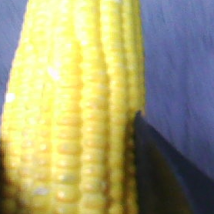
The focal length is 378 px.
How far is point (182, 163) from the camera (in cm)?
8.1
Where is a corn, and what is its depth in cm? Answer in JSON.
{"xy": [78, 85], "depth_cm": 9.9}
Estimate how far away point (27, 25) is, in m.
0.119
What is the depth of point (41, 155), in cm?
9.1
